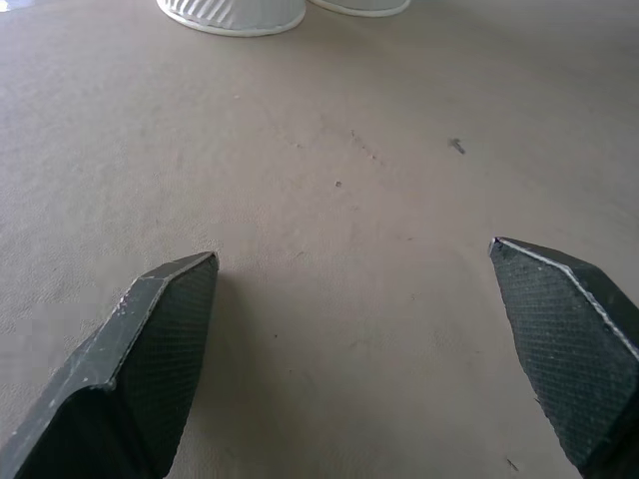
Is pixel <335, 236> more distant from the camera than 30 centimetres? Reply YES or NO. NO
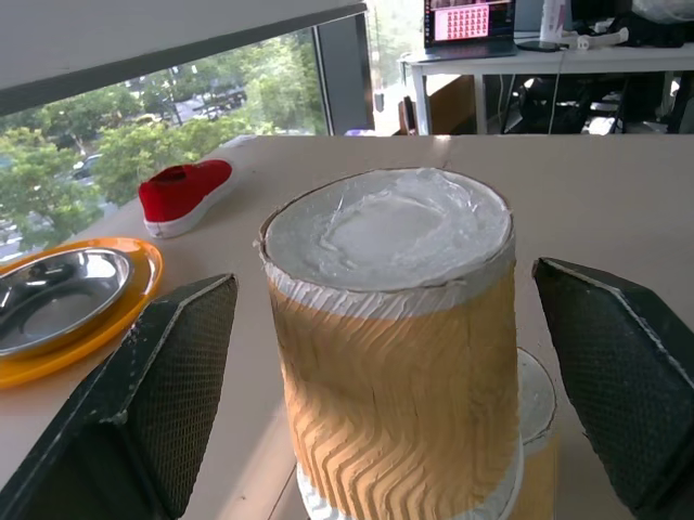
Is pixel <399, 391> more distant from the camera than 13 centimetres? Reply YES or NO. NO
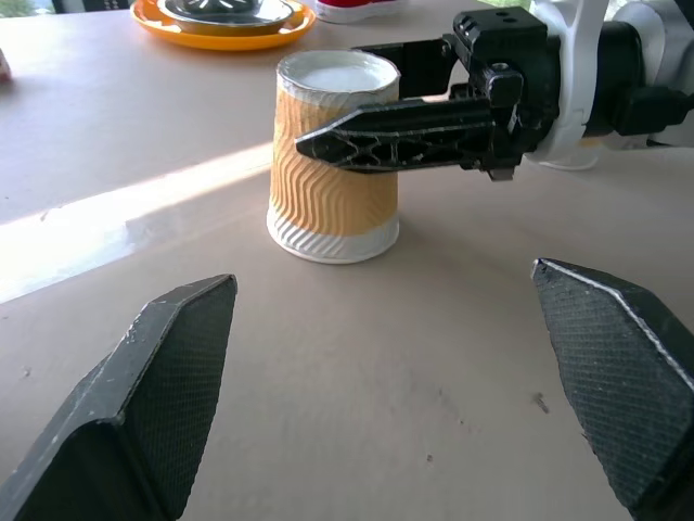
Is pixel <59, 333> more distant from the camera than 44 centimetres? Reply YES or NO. NO
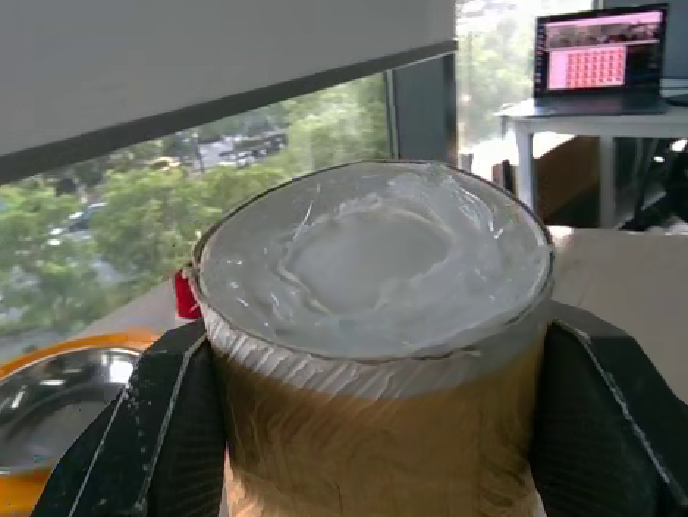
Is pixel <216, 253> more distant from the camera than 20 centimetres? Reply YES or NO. NO
